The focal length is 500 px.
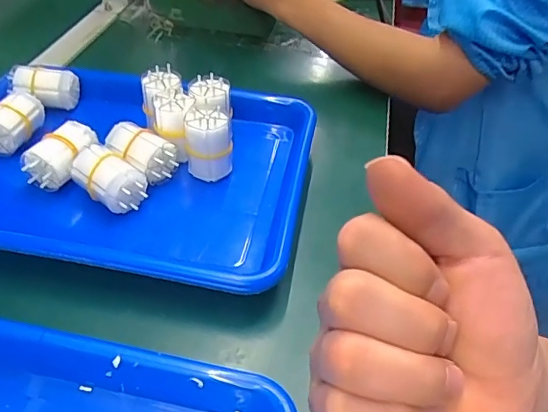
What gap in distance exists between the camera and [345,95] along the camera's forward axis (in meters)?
0.622

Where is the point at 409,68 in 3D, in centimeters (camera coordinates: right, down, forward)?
(15.2, -15.3, 55.5)

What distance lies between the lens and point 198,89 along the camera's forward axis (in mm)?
459

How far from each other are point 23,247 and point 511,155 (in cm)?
56.1

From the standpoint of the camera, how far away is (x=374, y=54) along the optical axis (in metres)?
0.568

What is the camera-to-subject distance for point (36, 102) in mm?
478

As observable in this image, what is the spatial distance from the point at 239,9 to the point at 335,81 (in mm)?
175

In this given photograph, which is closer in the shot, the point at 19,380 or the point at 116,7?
the point at 19,380

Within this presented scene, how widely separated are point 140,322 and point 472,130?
48.3 centimetres

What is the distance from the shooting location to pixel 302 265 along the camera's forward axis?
25.25 inches

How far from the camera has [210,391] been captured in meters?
0.296

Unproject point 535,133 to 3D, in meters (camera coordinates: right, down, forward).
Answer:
(0.322, -0.089, 0.610)

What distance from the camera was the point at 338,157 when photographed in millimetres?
578

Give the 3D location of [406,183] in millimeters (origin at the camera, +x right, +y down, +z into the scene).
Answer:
(50, -8, 188)

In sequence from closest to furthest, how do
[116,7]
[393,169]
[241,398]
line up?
[393,169] → [241,398] → [116,7]

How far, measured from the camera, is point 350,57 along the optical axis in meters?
0.591

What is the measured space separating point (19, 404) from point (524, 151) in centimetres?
60.0

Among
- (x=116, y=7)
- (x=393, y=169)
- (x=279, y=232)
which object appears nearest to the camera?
(x=393, y=169)

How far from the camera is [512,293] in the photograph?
194mm

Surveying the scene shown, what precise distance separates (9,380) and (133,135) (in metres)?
0.215

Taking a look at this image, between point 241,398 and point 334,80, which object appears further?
point 334,80

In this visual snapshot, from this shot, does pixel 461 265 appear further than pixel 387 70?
No

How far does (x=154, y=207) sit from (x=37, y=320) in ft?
0.414
